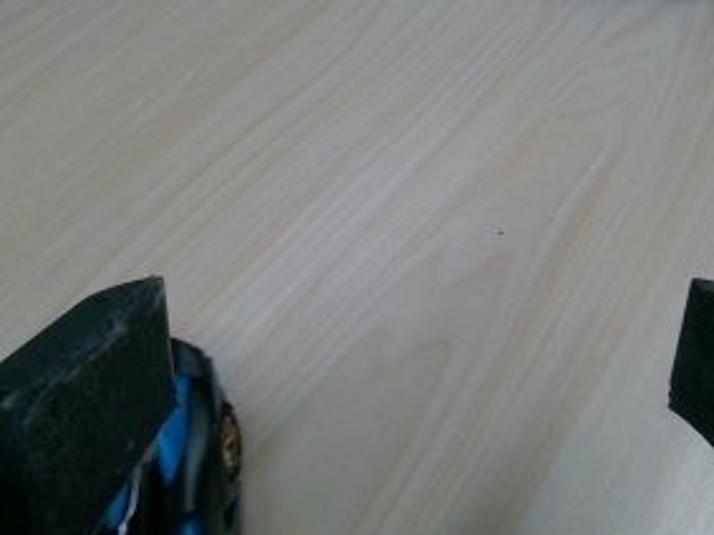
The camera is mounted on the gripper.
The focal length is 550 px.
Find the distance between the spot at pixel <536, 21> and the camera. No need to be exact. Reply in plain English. The z-distance from the camera to the spot at pixel <536, 21> is 28 cm.
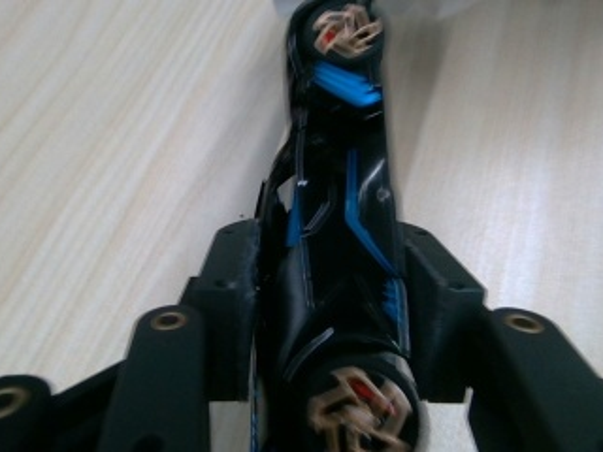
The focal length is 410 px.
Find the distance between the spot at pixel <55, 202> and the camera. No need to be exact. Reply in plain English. The z-distance from the camera to the spot at pixel <55, 202> is 17 cm.
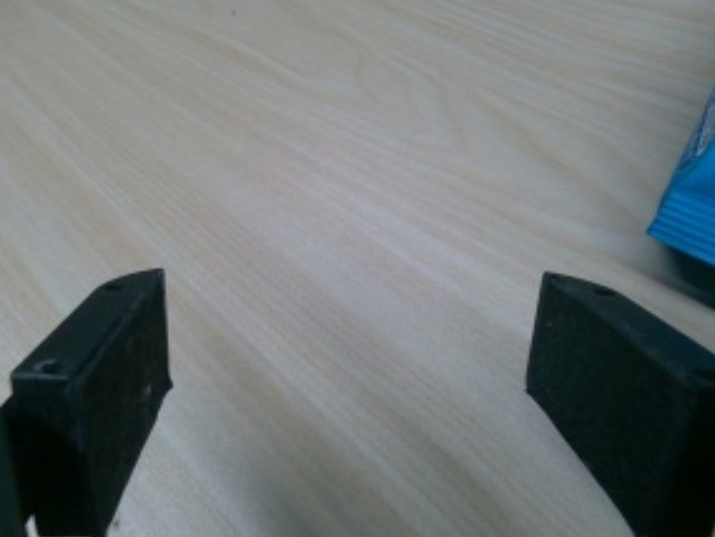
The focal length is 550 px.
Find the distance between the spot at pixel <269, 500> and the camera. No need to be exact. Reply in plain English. The z-distance from the camera to the spot at pixel <269, 500> is 12 cm.
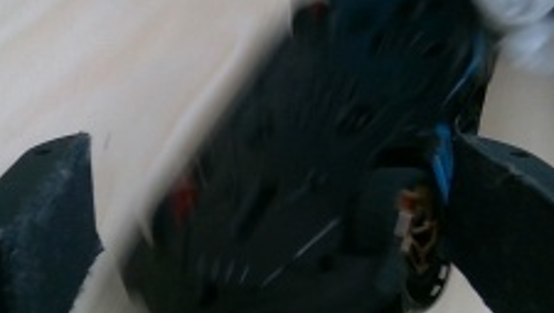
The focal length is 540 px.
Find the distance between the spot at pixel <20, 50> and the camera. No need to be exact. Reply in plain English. The z-distance from the camera to the spot at pixel <20, 50> is 16 cm.
